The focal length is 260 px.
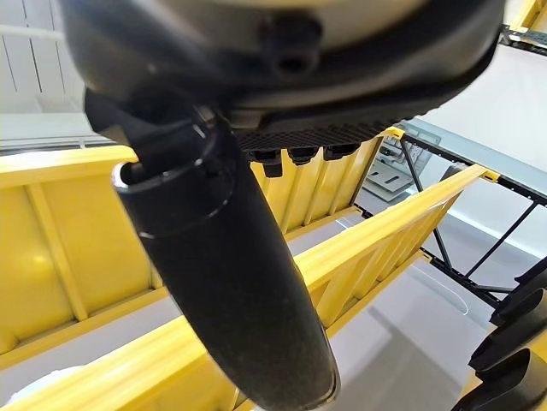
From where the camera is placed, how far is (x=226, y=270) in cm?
6.2

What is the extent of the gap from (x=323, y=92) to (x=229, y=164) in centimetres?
2.8

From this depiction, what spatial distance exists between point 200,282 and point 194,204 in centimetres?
2.0

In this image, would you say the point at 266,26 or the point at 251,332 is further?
the point at 251,332

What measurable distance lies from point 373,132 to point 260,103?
3.9cm

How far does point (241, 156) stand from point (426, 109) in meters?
0.049

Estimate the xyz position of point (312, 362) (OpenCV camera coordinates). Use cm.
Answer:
(1.3, 4.8, 8.4)

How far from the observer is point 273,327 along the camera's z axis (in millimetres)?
72

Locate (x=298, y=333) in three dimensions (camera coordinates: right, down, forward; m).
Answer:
(0.008, 0.036, 0.077)

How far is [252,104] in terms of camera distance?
60mm

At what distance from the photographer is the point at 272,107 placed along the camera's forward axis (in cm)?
6.2

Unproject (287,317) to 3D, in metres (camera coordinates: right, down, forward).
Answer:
(0.004, 0.029, 0.073)

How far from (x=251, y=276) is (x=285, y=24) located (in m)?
0.053

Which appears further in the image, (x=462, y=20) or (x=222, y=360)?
(x=222, y=360)

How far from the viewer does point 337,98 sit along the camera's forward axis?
0.062m

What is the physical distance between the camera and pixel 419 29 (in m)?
0.049

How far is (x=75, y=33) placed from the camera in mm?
47

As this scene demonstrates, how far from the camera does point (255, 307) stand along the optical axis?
68 mm

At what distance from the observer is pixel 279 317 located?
7.1 cm
